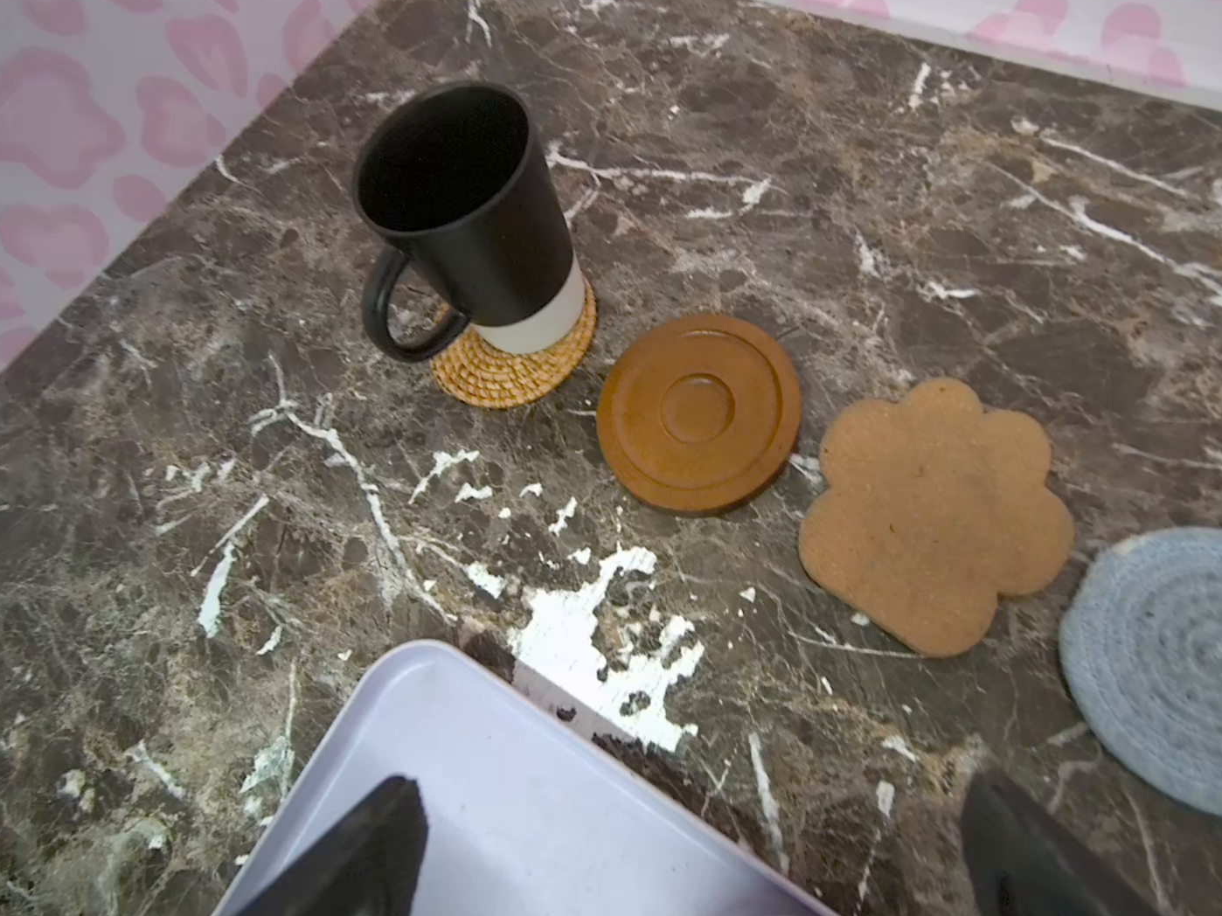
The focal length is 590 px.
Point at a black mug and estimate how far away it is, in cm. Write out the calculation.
Position in the image: (504, 286)
Endpoints: (372, 226), (562, 213)
Span in the image = √((562 - 372)² + (226 - 213)²) = 190 px
Actual span ≈ 8.8 cm
Distance from the camera = focal length × actual span / span in the image = 590 × 8.8 / 190 = 27.3 cm
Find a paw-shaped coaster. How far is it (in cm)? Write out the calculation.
Position in the image: (935, 526)
Endpoints: (865, 612), (1005, 412)
Span in the image = √((1005 - 865)² + (612 - 412)²) = 244 px
Actual span ≈ 11.5 cm
Distance from the camera = focal length × actual span / span in the image = 590 × 11.5 / 244 = 27.8 cm
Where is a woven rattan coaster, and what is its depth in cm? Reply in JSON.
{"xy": [487, 377], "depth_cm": 34.7}
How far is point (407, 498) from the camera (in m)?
0.332
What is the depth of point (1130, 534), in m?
0.264
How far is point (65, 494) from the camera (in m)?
0.374
